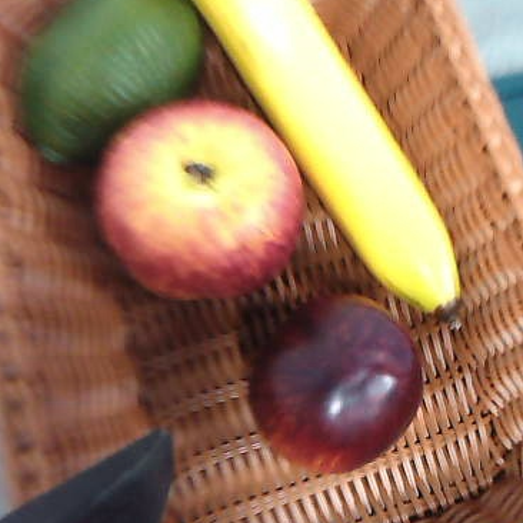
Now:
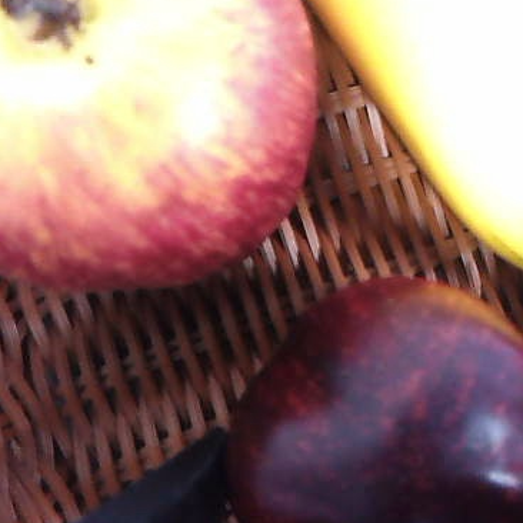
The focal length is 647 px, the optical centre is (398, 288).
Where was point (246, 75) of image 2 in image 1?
[276, 198]
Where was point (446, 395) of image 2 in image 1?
[358, 331]
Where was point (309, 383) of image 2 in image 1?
[296, 331]
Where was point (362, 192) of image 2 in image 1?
[322, 264]
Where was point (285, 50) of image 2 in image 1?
[291, 190]
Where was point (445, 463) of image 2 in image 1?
[354, 361]
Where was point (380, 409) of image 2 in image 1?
[329, 337]
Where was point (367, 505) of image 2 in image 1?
[320, 378]
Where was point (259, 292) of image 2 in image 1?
[262, 317]
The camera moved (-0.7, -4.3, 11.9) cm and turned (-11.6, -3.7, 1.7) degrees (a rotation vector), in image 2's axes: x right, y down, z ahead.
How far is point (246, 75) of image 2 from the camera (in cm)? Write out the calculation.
In image 1: (276, 198)
Lens distortion: small
Without the rotation = (276, 198) rotated by (11.6, 3.7, -1.7) degrees = (309, 64)
Shift in x = 309 - 246 = 63 px
Pixels from centre = 309 - 398 = -89 px
Depth = (focal length · move right - pixels from centre · move ahead) / shift = (647 · (-0.7) - (-89) · 11.9) / 63 = (-452.9 - (-1059.1)) / 63 = 606.2 / 63 = 9.6 cm
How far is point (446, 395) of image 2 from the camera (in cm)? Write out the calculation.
In image 1: (358, 331)
Lens distortion: small
Without the rotation = (358, 331) rotated by (11.6, 3.7, -1.7) degrees = (399, 200)
Shift in y = 200 - 395 = -195 px
Pixels from centre = 200 - 288 = -88 px
Depth = (focal length · move down - pixels from centre · move ahead) / shift = (647 · (-4.3) - (-88) · 11.9) / (-195) = (-2782.1 - (-1047.2)) / (-195) = -1734.9 / (-195) = 8.9 cm
